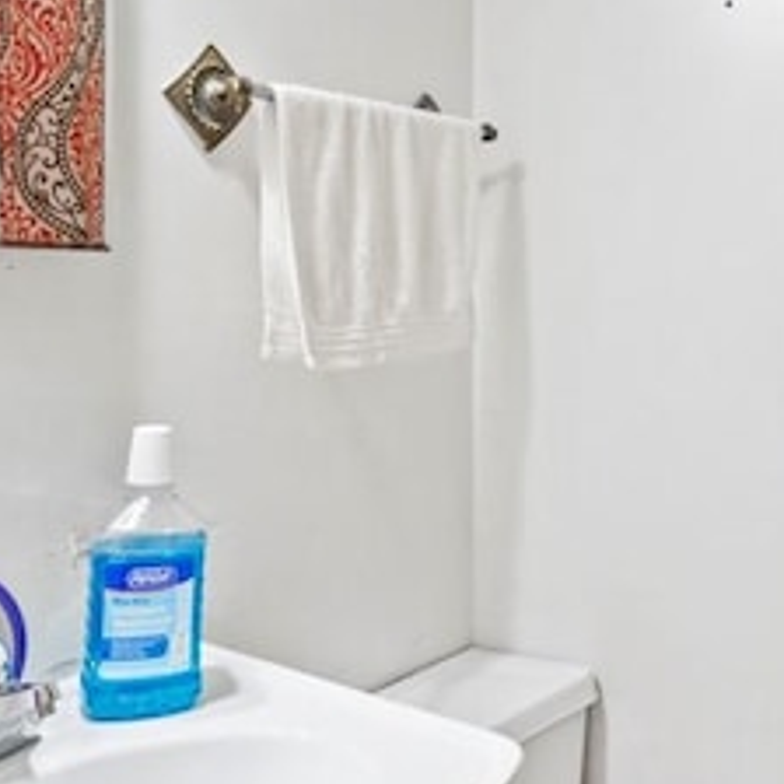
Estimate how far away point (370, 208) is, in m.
1.245
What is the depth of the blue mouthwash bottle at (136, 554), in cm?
97.9
